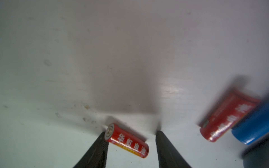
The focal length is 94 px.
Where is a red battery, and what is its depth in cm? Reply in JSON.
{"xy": [128, 141], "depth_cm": 8.5}
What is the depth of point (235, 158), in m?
0.132
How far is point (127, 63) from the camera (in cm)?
5.7
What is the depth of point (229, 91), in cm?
7.0
